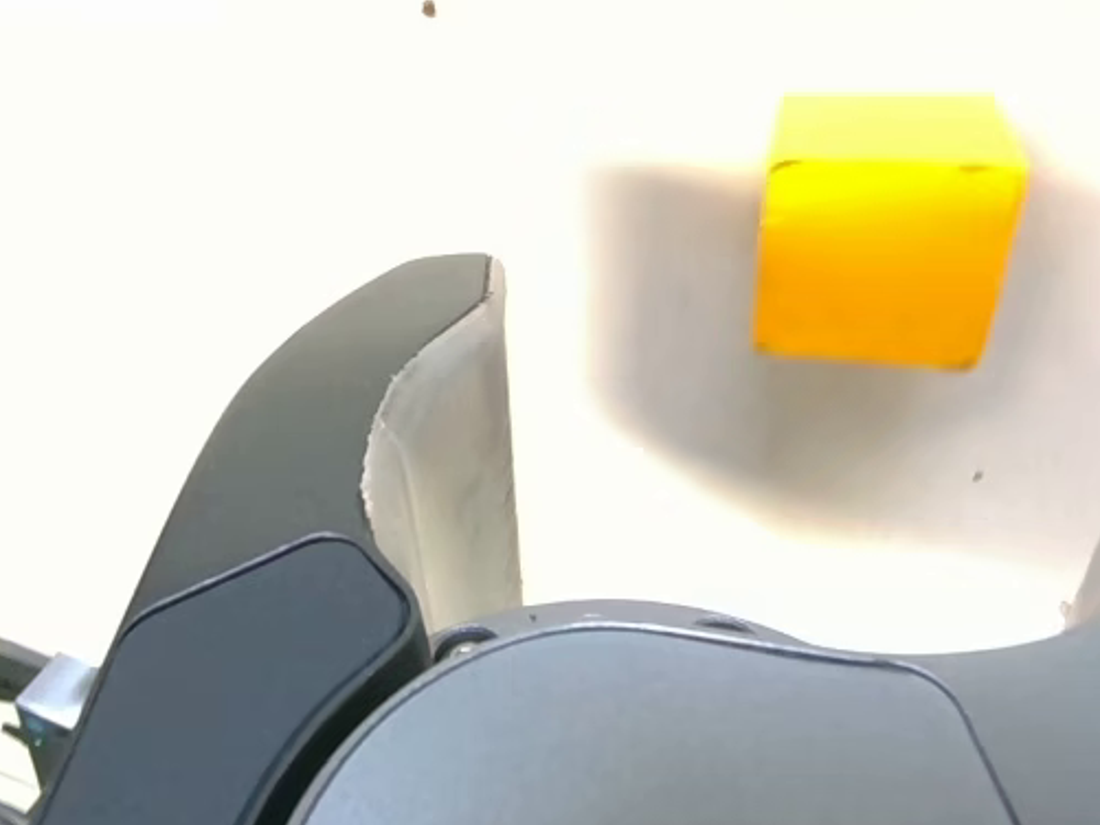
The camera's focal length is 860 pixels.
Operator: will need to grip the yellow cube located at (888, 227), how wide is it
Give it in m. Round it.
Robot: 0.04 m
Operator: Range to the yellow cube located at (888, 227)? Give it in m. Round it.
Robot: 0.15 m
